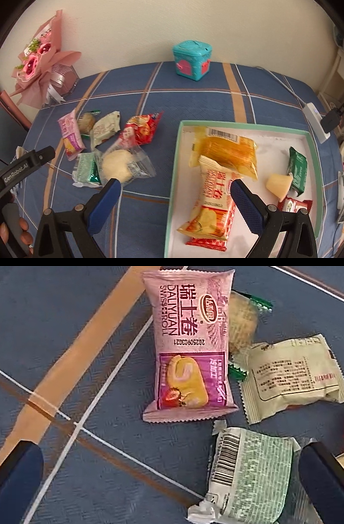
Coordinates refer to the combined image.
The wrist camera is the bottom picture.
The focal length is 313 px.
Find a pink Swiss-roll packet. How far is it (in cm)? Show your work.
Pixel: (190, 346)
Endpoints: (189, 270), (189, 420)
Apparent size = 420 - 270 = 150 px
Actual size ~ 10.1 cm
Depth = focal length * actual size / apparent size = 313 * 10.1 / 150 = 21.1 cm
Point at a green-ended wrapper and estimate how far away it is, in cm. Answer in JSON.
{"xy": [244, 320], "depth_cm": 23.4}
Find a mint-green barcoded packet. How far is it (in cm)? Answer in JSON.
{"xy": [246, 477], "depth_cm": 17.3}
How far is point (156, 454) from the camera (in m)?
0.203
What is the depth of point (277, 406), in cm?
21.3
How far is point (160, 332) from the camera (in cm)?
19.9
